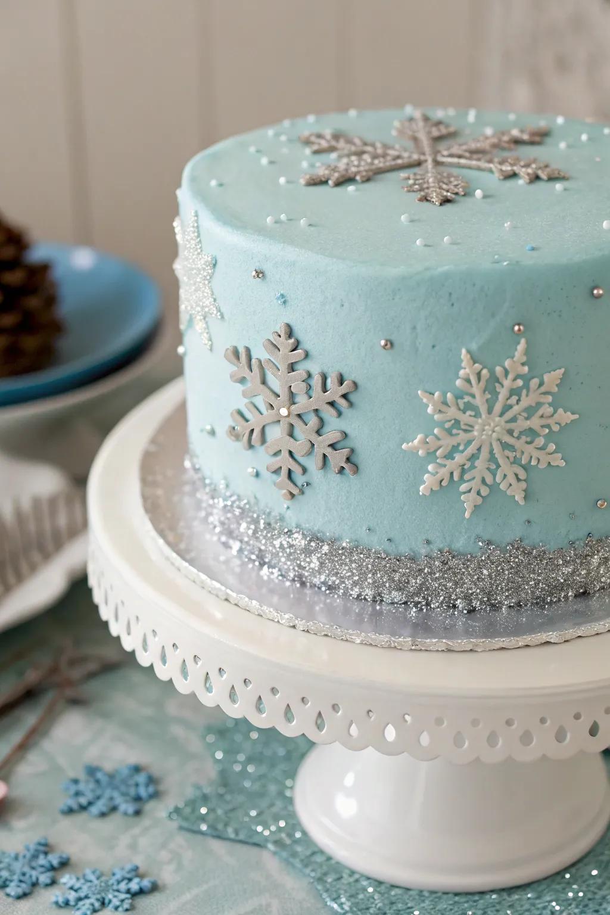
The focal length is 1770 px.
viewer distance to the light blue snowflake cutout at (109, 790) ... 699 mm
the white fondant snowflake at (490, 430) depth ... 564 mm
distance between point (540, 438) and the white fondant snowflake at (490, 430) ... 17 mm
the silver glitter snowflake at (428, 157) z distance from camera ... 635 mm
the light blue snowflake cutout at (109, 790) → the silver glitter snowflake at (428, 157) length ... 276 mm
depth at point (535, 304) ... 553 mm
